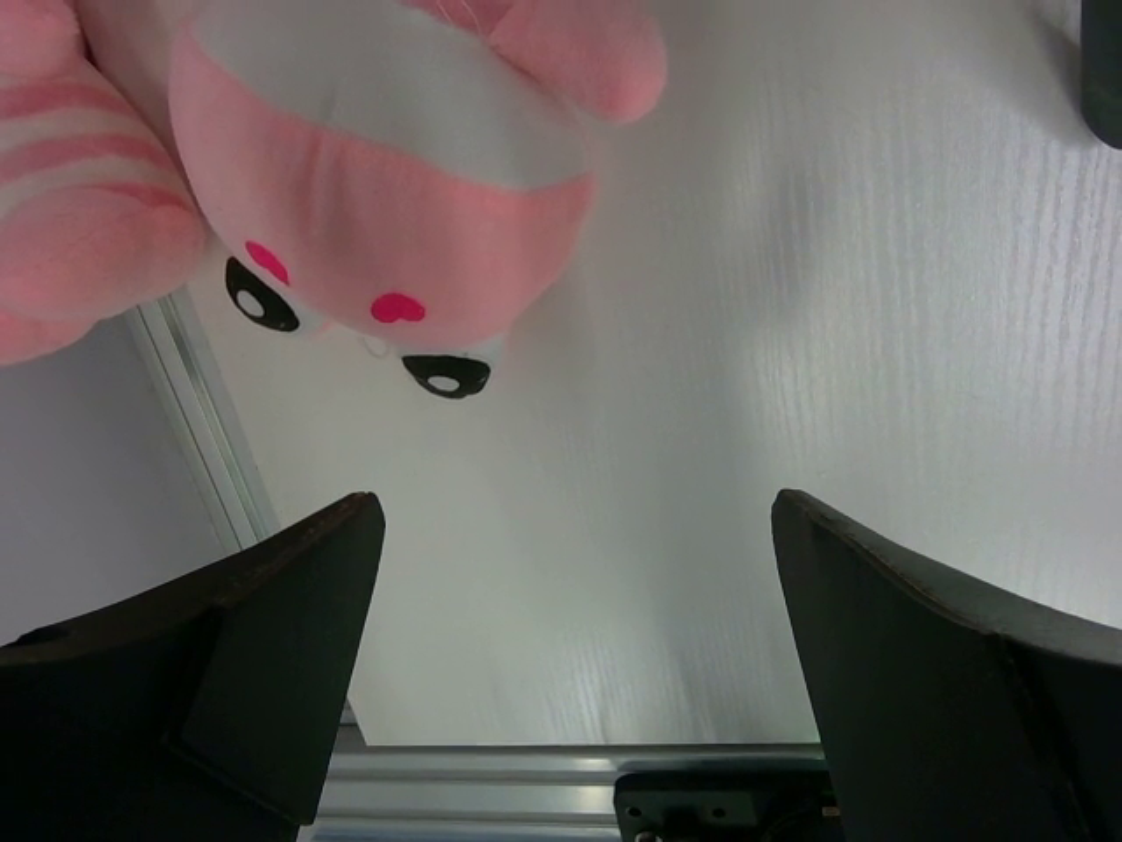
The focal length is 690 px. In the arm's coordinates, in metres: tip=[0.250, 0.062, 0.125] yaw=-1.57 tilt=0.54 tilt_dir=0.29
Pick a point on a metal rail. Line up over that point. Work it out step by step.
Metal rail: pixel (526, 772)
Going straight down, the gripper lands at: (628, 371)
Offset right in the image: about -0.049 m
Offset up in the image: about -0.216 m
Image right, in the arm's axes = (cos(yaw), sin(yaw)) = (cos(-1.57), sin(-1.57)) = (0.001, -1.000)
Image up, in the arm's axes = (-sin(yaw), cos(yaw)) = (1.000, 0.001)
Move = offset right * image right + offset up * image up = -0.049 * (0.001, -1.000) + (-0.216) * (1.000, 0.001) = (-0.216, 0.049) m
Target = tip + move = (0.250, 0.062) + (-0.216, 0.049) = (0.034, 0.111) m
Distance to move = sqrt((-0.216)^2 + 0.049^2) = 0.221 m
Lined up before moving (within 0.02 m)? 0.221 >= 0.02, so no
